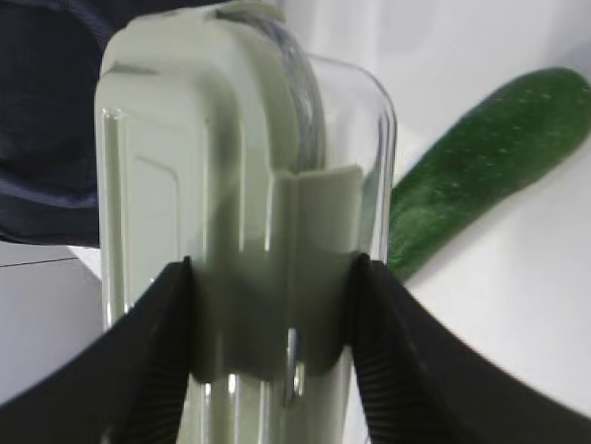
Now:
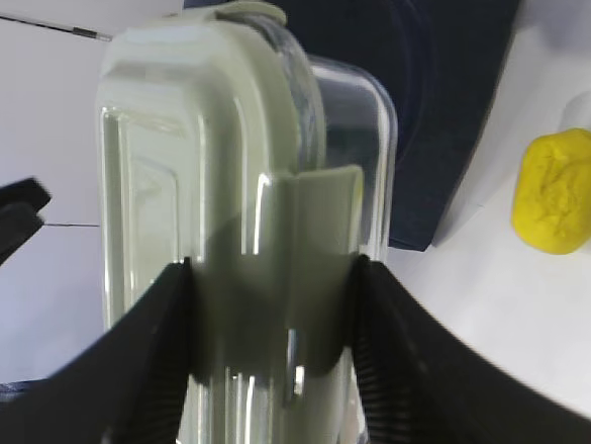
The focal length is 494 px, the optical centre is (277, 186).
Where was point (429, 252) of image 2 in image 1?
hidden
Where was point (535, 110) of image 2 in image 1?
hidden
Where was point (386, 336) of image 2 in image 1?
on the gripper
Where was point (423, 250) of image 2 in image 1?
hidden
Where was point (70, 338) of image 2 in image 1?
out of view
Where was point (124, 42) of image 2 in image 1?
moved
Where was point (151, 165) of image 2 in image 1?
moved
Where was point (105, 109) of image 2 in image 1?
moved
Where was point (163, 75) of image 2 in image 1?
moved
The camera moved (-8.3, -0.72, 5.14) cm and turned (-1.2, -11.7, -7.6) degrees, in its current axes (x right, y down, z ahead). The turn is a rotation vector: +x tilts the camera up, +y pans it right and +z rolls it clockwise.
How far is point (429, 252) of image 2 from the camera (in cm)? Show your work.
Match in image 1: hidden, so can't triangulate
Estimated depth ~ 39.1 cm
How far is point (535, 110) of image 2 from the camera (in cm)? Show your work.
Match in image 1: hidden, so can't triangulate
Estimated depth ~ 32.4 cm
